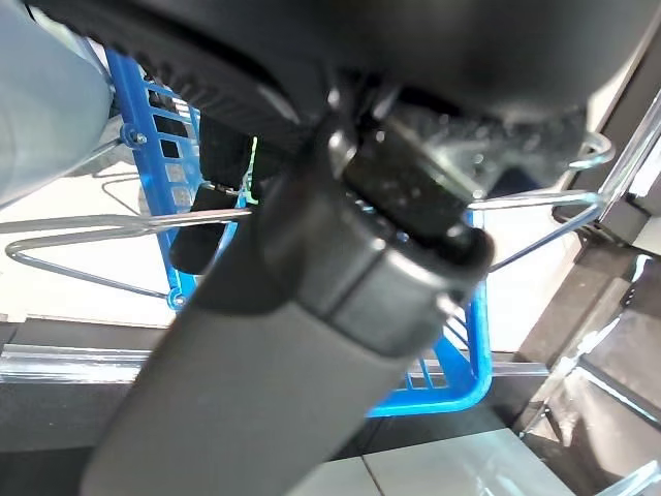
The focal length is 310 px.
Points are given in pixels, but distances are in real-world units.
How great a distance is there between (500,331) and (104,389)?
4.247 feet

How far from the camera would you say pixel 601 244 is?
120.8 cm

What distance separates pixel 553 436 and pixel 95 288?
1746 mm

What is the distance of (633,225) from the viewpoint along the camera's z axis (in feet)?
3.339

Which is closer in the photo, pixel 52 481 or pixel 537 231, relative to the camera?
pixel 52 481

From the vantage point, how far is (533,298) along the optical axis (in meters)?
1.251

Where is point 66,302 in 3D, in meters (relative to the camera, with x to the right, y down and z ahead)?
(-0.478, 0.076, 0.543)

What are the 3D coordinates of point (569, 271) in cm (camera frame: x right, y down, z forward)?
(97.6, 4.8, 127.8)

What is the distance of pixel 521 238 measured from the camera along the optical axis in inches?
41.18

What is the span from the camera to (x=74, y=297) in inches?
21.57

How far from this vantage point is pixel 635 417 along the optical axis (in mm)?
1147

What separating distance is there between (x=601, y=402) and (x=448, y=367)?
1459 millimetres

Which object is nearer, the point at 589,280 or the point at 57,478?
the point at 57,478

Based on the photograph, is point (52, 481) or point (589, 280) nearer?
point (52, 481)

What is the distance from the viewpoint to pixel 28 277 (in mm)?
501

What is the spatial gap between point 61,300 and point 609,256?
5.476ft

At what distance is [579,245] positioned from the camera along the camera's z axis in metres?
1.233

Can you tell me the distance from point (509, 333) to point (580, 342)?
27.5cm

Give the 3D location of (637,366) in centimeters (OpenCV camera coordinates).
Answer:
(117.6, 41.6, 117.1)

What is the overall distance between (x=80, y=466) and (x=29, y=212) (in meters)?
0.441

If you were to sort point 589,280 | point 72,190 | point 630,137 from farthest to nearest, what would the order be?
point 589,280, point 630,137, point 72,190

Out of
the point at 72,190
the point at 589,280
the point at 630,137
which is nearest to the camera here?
the point at 72,190

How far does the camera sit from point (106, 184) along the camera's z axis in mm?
505
